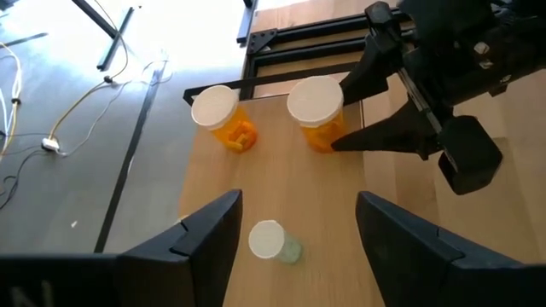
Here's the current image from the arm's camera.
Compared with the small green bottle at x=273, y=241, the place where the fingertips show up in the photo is higher.
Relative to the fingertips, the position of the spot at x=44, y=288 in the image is lower.
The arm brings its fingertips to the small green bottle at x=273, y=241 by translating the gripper 0.5 inches to the left, 2.8 inches down and 2.8 inches forward.
